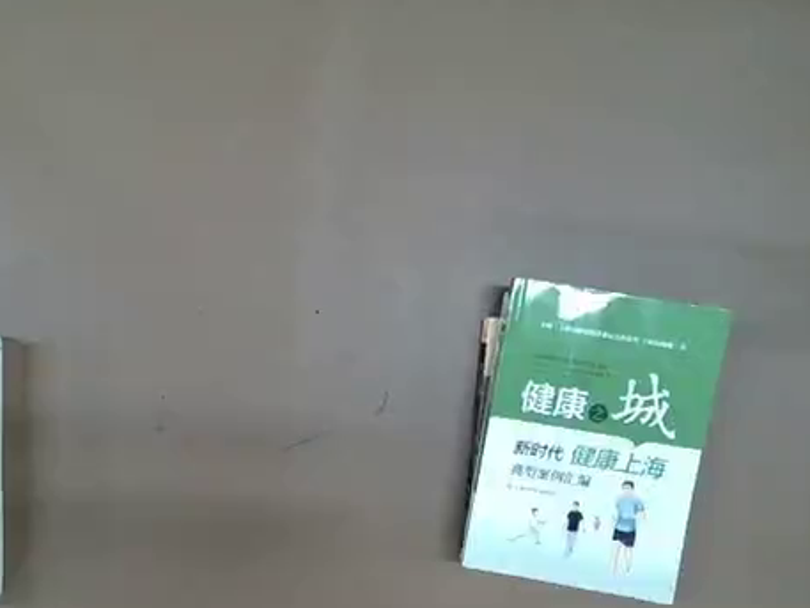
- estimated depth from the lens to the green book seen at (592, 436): 558 millimeters.
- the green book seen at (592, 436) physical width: 183 millimeters.
